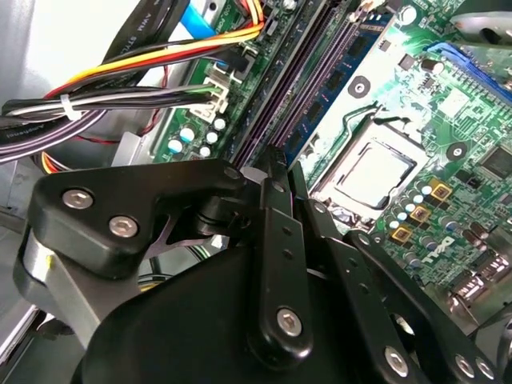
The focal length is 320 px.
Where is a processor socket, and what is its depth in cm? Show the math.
Pixel: (381, 160)
Edge pixels: (341, 206), (402, 133)
Size in pixels = √((402 - 341)² + (206 - 133)²) = 95 px
Physical size ≈ 5.5 cm
Distance = focal length × physical size / size in pixels = 320 × 5.5 / 95 = 18.5 cm
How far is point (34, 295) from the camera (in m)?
0.081
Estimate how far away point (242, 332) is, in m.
0.067
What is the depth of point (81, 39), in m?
0.169
